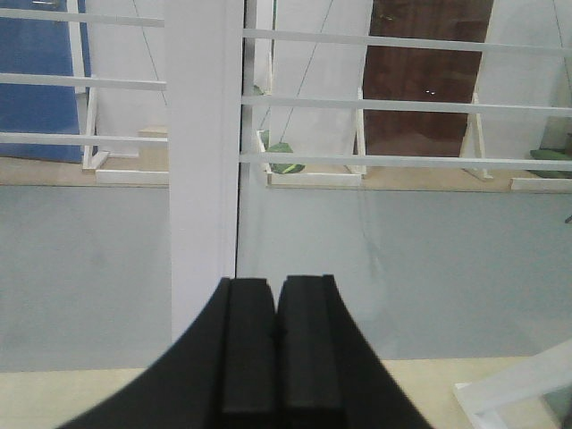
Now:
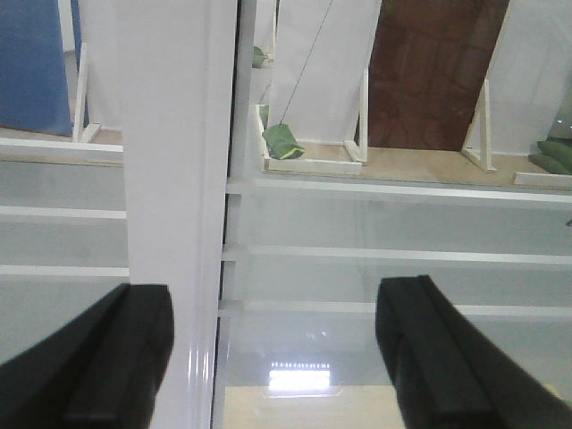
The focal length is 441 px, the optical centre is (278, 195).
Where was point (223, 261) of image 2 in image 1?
[246, 107]
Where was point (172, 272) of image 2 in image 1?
[204, 108]
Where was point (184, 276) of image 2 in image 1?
[214, 113]
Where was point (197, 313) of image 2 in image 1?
[225, 151]
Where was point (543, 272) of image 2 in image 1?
[516, 116]
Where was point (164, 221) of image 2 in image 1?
[198, 57]
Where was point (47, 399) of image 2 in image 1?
on the gripper
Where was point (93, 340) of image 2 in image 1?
on the gripper
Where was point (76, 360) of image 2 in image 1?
on the gripper
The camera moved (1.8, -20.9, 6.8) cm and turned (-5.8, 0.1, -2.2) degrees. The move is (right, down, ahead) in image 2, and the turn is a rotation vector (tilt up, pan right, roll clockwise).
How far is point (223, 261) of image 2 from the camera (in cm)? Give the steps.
Match in image 1: (246, 107)
Lens distortion: small
Corrected for the turn = (246, 107) rotated by (5.8, -0.1, 2.2) degrees = (249, 58)
Disparity in y = 58 - 261 = -203 px
Pixels from centre = 58 - 195 = -137 px
Depth = (focal length * move down - pixels from centre * move ahead) / disparity = (441 * (-20.9) - (-137) * 6.8) / (-203) = (-9216.9 - (-931.6)) / (-203) = -8285.3 / (-203) = 40.8 cm
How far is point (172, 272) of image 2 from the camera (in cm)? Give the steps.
Match in image 1: (204, 108)
Lens distortion: small
Corrected for the turn = (204, 108) rotated by (5.8, -0.1, 2.2) degrees = (206, 58)
Disparity in y = 58 - 272 = -214 px
Pixels from centre = 58 - 195 = -137 px
Depth = (focal length * move down - pixels from centre * move ahead) / disparity = (441 * (-20.9) - (-137) * 6.8) / (-214) = (-9216.9 - (-931.6)) / (-214) = -8285.3 / (-214) = 38.7 cm
